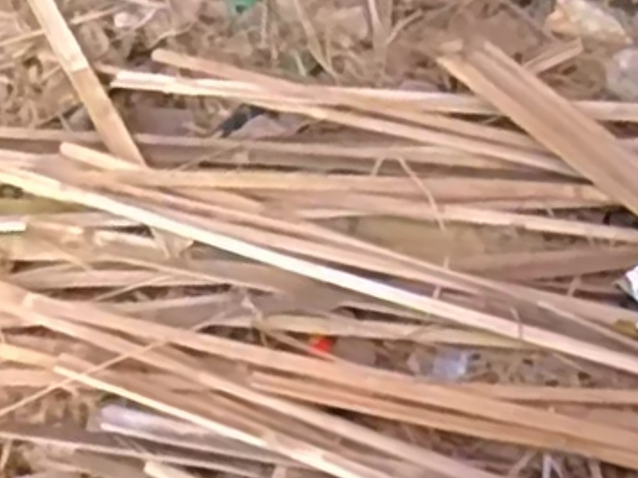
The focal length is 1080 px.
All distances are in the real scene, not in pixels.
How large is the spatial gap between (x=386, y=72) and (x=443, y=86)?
7.2 centimetres

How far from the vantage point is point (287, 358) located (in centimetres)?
86.5

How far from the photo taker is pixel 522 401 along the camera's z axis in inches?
32.32

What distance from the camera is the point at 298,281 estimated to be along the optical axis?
890 millimetres

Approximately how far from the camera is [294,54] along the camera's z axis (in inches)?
42.30

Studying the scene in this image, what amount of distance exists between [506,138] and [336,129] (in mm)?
169

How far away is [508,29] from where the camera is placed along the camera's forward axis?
1103mm

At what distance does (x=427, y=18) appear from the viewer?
3.645 ft

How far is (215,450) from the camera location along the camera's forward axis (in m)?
0.820

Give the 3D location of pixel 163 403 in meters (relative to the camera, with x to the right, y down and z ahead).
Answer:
(-0.121, 0.128, 0.851)

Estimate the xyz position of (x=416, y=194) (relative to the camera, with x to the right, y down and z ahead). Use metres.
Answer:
(0.084, -0.039, 0.927)

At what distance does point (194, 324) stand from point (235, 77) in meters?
0.283

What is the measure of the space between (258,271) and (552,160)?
268 mm

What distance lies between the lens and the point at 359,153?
964mm

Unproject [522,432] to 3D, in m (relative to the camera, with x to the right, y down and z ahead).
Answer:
(0.154, 0.146, 0.823)

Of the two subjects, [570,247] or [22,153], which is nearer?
[570,247]

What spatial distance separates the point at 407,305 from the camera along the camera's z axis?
88.1 centimetres

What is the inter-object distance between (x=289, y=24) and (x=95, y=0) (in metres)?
0.219

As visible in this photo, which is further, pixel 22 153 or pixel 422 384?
pixel 22 153

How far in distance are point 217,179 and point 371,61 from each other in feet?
0.840

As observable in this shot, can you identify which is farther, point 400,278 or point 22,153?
point 22,153
